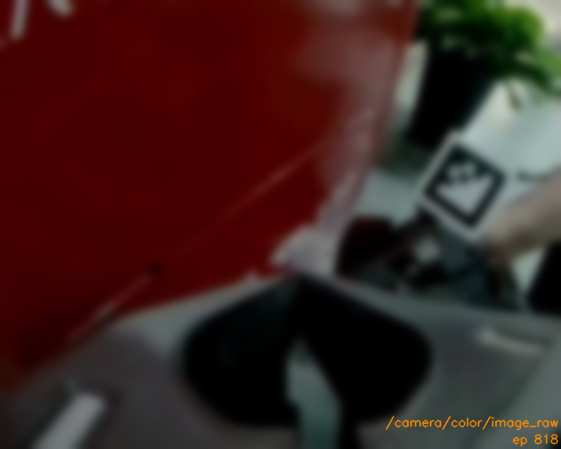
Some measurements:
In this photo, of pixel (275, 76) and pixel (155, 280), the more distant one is pixel (155, 280).
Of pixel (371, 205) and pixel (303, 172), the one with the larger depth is pixel (371, 205).
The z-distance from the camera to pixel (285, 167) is 3.9 inches.
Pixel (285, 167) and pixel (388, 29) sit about 4.4 inches from each other.
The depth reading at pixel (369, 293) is 3.1 inches.
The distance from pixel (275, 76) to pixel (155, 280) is 3.5 inches.
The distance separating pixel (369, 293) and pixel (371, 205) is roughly 18.9 inches.
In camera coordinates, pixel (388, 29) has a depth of 3.1 inches.
